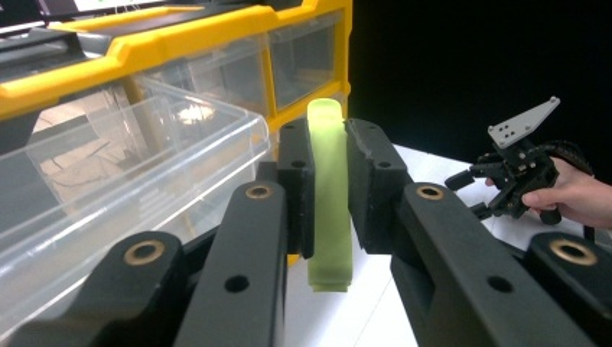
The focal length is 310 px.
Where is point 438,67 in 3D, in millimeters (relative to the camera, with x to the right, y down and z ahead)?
(242, -195, 571)

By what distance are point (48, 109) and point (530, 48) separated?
23.81 inches

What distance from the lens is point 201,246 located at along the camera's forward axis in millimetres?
74

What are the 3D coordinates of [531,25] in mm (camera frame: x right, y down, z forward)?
(342, -224, 470)

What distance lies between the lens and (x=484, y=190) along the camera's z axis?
0.532 meters

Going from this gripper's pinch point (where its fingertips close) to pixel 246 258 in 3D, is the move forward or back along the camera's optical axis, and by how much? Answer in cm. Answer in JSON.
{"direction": "back", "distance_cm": 4.9}

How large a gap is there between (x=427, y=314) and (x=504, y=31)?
22.61 inches

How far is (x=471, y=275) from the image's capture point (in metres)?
0.055

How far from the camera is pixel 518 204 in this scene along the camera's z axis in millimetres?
396

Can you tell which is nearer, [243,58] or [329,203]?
[329,203]

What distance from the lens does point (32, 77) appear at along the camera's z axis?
152 mm

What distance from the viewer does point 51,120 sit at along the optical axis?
161 mm

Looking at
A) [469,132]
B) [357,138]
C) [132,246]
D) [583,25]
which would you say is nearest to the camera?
[132,246]

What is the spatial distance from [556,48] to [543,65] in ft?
0.090

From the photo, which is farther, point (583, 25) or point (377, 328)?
point (583, 25)

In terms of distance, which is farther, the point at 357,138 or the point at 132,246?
the point at 357,138

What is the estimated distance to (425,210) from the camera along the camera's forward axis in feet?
0.239

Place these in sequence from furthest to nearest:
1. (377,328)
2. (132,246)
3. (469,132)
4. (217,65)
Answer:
1. (469,132)
2. (377,328)
3. (217,65)
4. (132,246)

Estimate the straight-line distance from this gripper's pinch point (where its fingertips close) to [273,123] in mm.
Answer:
211

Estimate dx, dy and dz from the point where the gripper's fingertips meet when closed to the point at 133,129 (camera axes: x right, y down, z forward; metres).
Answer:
(-0.112, -0.023, 0.087)

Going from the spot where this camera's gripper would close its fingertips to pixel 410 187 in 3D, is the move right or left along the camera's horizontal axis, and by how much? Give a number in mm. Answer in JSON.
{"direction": "right", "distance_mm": 23}

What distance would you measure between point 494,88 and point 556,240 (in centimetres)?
57.2

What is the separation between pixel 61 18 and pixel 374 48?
64.78 inches

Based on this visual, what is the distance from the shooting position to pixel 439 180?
22.27 inches

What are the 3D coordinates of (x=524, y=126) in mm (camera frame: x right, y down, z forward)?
(271, -58, 385)

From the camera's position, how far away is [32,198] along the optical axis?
0.164 metres

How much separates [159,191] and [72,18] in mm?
1931
